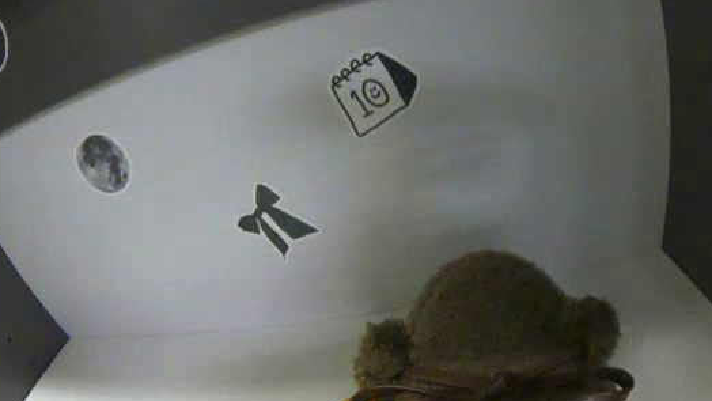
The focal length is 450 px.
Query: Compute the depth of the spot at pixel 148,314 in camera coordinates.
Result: 29.7 cm.
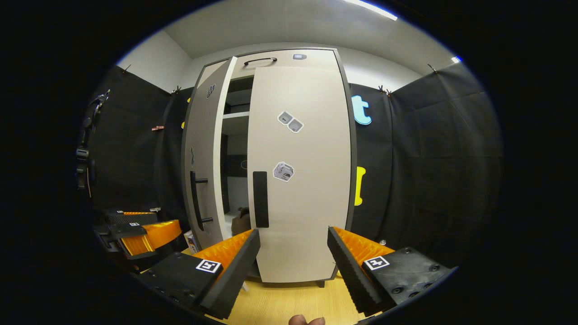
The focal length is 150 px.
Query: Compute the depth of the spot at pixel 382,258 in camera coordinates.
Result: 6.0 cm.
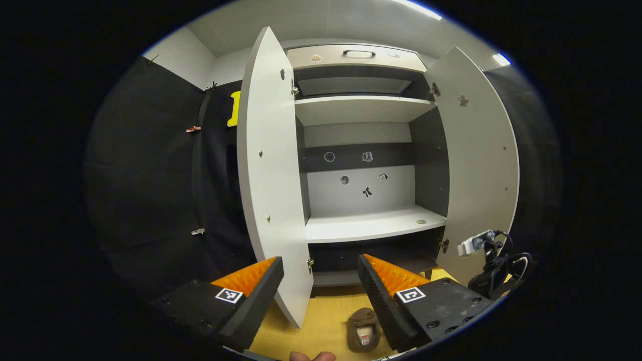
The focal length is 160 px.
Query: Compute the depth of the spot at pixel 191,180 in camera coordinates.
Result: 71.1 cm.
